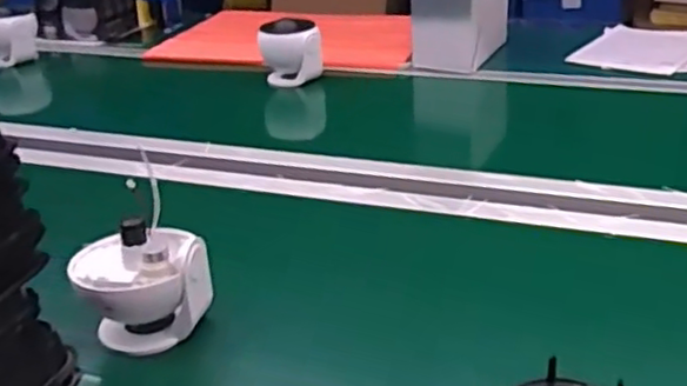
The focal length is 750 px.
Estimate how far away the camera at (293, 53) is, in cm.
139.4
